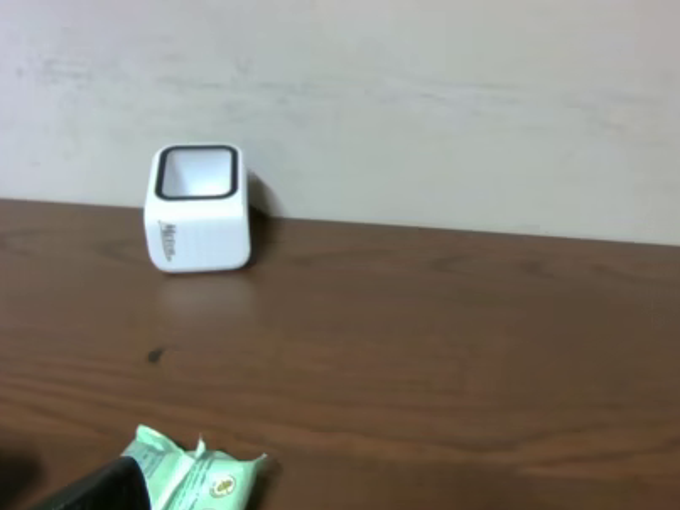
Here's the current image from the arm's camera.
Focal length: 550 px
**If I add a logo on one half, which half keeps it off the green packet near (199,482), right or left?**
Right

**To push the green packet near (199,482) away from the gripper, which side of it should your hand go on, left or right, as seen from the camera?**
Right

